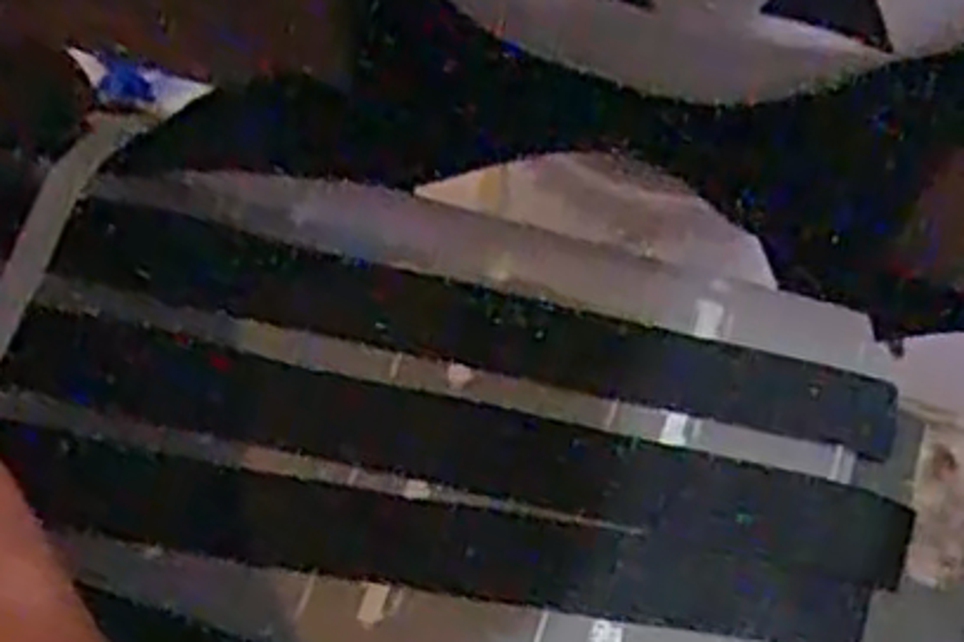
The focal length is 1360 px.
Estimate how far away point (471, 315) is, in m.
0.395
